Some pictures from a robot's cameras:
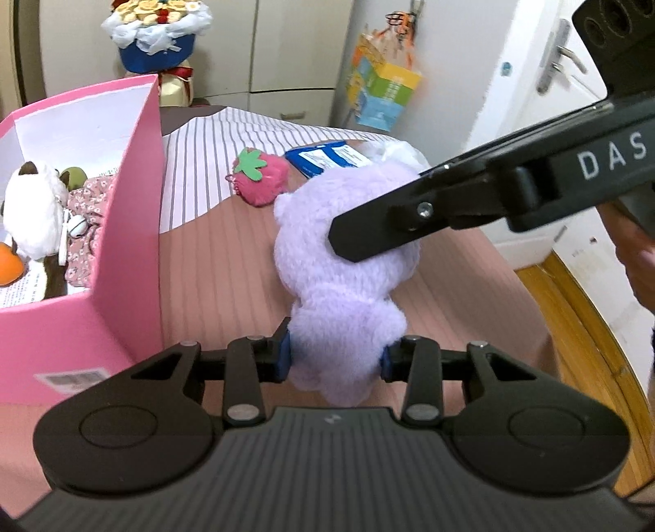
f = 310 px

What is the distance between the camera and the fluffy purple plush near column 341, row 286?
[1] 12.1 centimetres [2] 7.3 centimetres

[1] 12.1 centimetres

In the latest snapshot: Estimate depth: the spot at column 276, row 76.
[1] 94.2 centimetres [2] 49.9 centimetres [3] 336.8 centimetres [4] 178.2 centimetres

[1] 94.2 centimetres

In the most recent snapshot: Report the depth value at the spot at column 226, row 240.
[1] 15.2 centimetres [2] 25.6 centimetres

[2] 25.6 centimetres

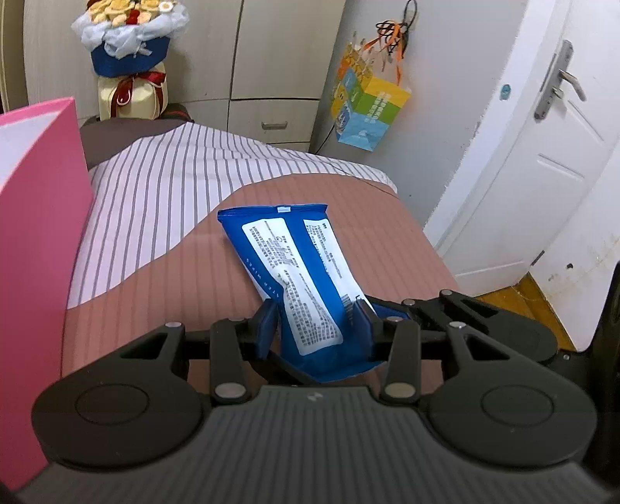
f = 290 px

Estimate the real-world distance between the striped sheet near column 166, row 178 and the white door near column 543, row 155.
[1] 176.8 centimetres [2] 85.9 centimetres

[2] 85.9 centimetres

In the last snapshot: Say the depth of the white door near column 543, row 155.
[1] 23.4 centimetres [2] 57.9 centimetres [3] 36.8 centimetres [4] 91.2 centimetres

[2] 57.9 centimetres

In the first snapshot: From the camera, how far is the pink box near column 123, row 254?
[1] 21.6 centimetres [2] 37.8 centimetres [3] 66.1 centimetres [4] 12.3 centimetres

[4] 12.3 centimetres

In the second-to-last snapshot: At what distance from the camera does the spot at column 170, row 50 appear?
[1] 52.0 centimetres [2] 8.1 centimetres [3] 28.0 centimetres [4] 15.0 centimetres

[1] 52.0 centimetres

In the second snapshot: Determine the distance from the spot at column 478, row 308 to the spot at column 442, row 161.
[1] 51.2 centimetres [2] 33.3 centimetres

[1] 51.2 centimetres

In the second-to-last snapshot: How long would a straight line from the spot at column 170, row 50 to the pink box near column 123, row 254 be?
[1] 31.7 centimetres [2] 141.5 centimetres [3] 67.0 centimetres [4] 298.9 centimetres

[3] 67.0 centimetres

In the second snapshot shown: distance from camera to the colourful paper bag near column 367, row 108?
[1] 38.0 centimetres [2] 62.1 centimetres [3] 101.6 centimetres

[2] 62.1 centimetres

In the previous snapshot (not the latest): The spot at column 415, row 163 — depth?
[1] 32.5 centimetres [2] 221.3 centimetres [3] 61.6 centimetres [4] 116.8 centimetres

[1] 32.5 centimetres

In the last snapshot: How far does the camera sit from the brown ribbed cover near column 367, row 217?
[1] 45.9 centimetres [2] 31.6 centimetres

[2] 31.6 centimetres

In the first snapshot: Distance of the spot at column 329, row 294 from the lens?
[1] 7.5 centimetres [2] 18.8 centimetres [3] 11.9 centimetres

[3] 11.9 centimetres

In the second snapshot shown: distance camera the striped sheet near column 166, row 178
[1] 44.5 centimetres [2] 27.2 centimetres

[2] 27.2 centimetres

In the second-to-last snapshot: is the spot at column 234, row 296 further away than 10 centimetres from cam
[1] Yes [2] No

[1] Yes

